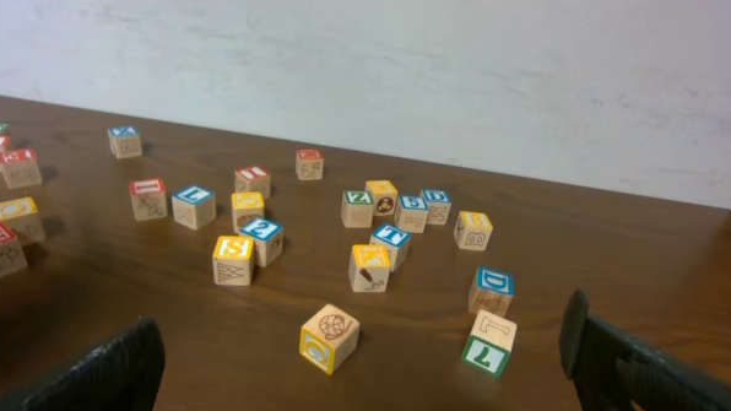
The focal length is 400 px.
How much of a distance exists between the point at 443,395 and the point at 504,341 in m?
0.058

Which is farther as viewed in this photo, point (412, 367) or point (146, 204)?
point (146, 204)

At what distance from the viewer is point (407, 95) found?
578mm

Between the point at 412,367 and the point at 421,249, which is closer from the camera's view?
the point at 412,367

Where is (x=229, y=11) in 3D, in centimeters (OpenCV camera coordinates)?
(-18.4, -26.3, 53.7)

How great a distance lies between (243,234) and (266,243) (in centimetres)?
2.3

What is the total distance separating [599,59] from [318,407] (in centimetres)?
55.5

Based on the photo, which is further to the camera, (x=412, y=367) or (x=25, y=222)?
(x=25, y=222)

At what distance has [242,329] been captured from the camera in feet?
0.975

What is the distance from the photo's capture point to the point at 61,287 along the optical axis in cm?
30.7

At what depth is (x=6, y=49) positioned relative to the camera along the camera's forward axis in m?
0.579

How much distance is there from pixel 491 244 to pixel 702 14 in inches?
16.05

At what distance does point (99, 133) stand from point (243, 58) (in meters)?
0.226

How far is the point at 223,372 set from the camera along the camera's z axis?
10.39 inches

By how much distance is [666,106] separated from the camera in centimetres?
56.2

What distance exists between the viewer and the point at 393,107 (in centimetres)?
58.8

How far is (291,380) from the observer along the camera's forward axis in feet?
0.871

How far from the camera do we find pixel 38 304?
291 mm

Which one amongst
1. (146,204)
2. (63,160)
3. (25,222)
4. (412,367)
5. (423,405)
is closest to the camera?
(423,405)

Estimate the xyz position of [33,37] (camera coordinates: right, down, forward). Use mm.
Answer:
(-482, -244, 568)

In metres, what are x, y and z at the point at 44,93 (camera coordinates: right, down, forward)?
(-0.498, -0.174, 0.607)

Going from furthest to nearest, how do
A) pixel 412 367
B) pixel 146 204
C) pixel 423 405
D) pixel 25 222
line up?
pixel 146 204 → pixel 25 222 → pixel 412 367 → pixel 423 405

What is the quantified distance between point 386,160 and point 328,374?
387mm
